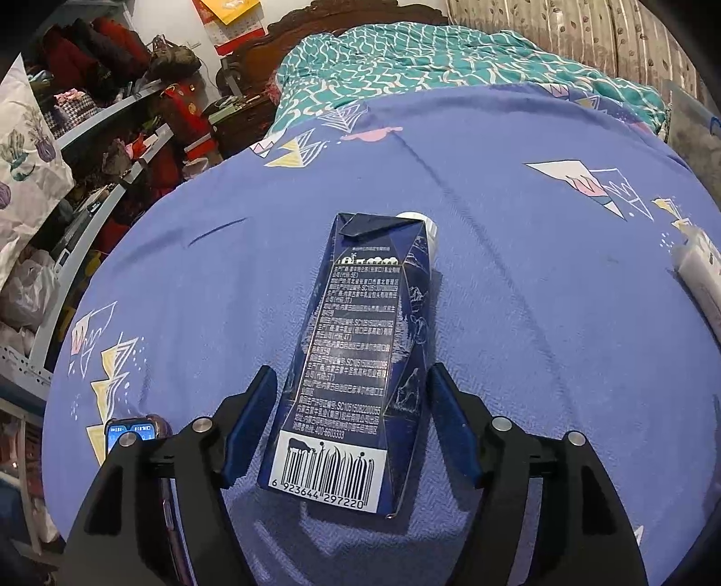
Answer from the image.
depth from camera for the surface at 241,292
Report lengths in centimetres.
18.5 cm

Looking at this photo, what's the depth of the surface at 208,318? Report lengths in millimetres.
178 mm

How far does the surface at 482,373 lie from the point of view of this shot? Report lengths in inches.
4.7 in

